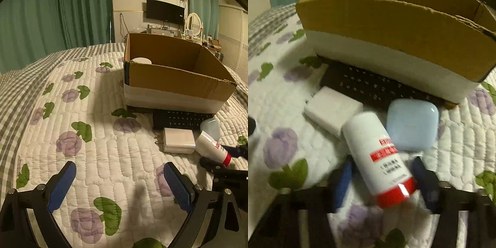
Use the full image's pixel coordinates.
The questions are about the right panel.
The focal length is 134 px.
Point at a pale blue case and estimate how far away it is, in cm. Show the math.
Pixel: (412, 124)
Endpoints: (409, 153), (415, 99)
Span in pixels = sqrt((415 - 409)^2 + (153 - 99)^2) = 54 px
True span ≈ 5.2 cm
Distance from the camera = focal length * true span / span in pixels = 134 * 5.2 / 54 = 12.9 cm
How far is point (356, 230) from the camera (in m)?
0.088
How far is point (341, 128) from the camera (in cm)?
11.5
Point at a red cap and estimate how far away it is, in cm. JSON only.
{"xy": [395, 194], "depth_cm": 8.1}
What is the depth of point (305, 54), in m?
0.173
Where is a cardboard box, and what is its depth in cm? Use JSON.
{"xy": [405, 28], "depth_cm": 8.1}
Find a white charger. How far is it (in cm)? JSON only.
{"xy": [333, 110], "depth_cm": 12.2}
